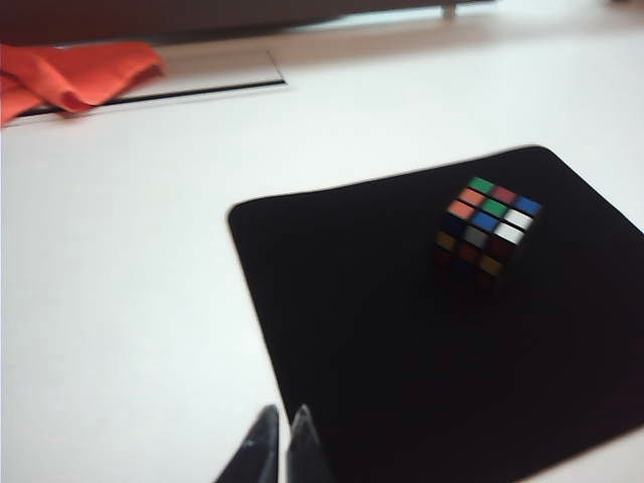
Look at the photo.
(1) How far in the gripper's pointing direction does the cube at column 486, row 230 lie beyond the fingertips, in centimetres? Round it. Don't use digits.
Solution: Twenty-four centimetres
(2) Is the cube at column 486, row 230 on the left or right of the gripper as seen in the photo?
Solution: Right
